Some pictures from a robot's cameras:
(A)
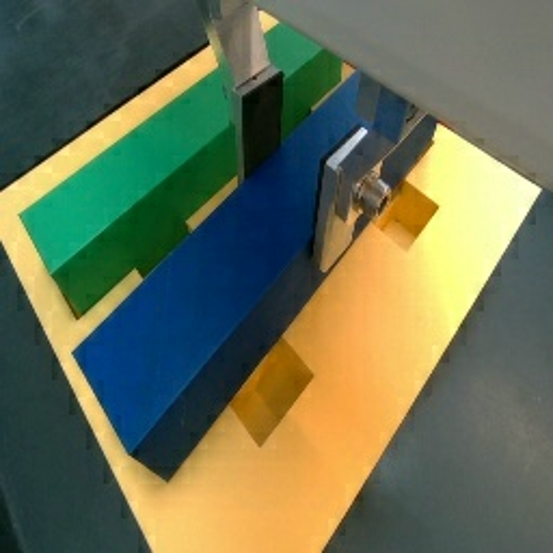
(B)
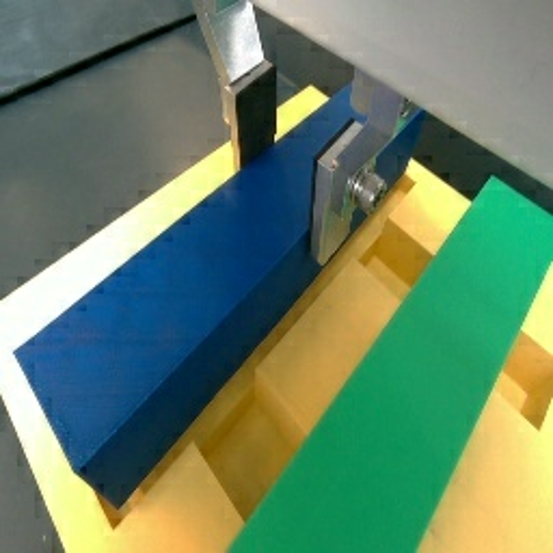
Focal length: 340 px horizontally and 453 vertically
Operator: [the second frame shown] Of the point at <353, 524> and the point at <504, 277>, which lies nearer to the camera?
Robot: point at <353, 524>
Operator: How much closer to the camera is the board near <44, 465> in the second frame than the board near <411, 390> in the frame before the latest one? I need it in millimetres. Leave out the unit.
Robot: 21
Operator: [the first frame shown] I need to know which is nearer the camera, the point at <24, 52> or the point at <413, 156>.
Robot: point at <413, 156>
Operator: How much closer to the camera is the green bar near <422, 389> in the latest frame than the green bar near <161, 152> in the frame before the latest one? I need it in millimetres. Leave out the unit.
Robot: 60
